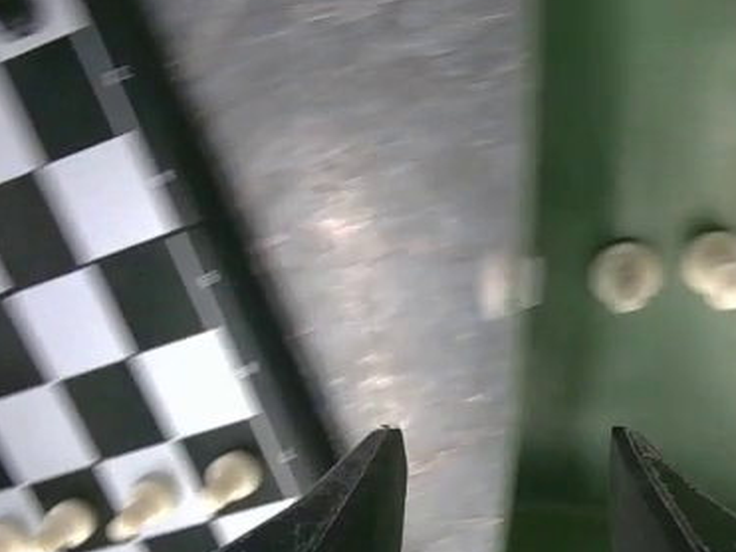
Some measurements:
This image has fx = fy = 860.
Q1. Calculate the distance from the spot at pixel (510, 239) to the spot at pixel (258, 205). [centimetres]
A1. Approximately 8.2 cm.

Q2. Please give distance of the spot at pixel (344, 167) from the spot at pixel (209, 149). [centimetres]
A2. Approximately 4.4 cm.

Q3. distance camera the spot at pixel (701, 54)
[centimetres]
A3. Approximately 24.0 cm.

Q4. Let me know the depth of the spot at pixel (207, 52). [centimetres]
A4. Approximately 28.2 cm.

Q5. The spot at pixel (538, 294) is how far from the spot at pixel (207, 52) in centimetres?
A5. Approximately 12.7 cm.

